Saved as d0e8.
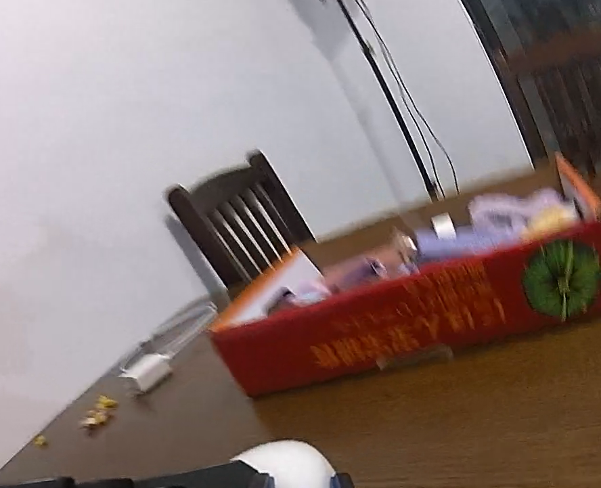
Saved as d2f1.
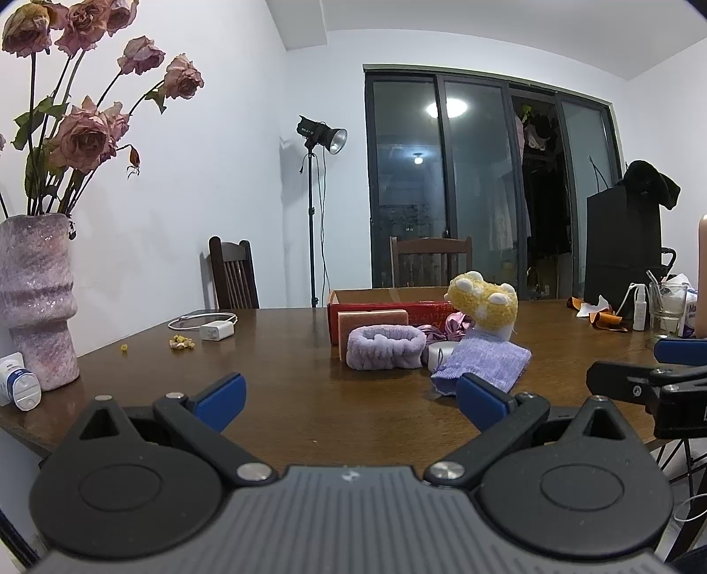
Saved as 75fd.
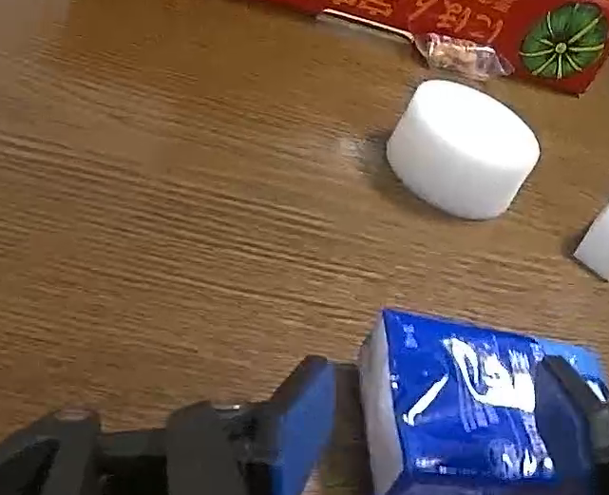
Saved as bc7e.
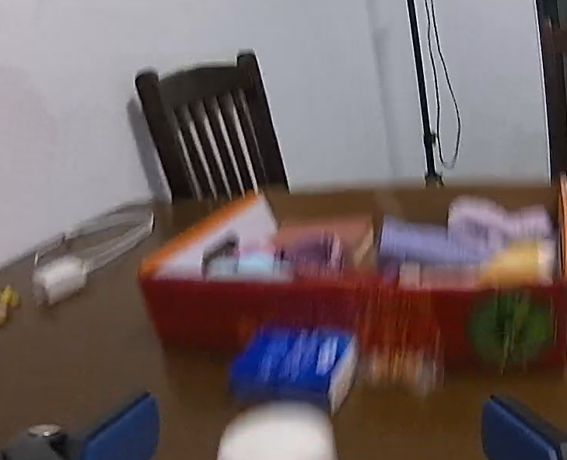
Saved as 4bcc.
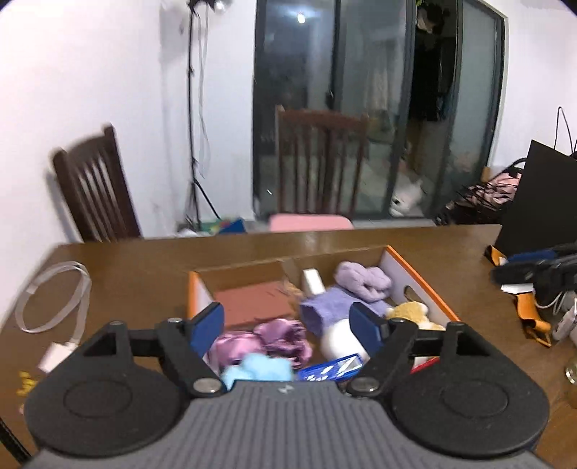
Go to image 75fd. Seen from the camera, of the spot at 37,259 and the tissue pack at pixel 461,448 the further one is the spot at 37,259.
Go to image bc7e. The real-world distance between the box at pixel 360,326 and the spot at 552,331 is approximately 127 mm.
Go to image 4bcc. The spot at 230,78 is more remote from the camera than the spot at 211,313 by 1318 mm.
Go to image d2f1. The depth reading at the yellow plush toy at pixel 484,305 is 410 mm.
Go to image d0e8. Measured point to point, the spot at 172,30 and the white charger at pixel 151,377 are 1029 mm apart.
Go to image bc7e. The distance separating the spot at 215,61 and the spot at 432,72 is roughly 927 mm.
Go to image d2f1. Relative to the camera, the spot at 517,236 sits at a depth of 2244 mm.
